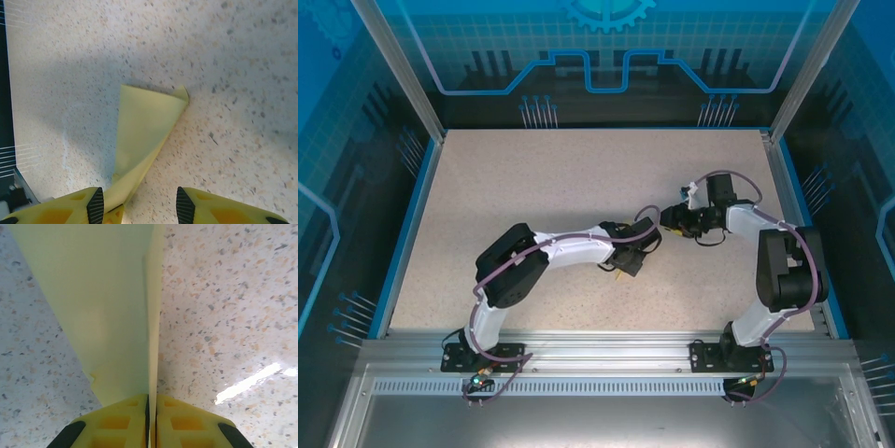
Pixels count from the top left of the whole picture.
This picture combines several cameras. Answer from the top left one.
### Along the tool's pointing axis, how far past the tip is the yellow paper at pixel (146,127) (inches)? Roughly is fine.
4 in

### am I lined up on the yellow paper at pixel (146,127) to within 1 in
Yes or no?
yes

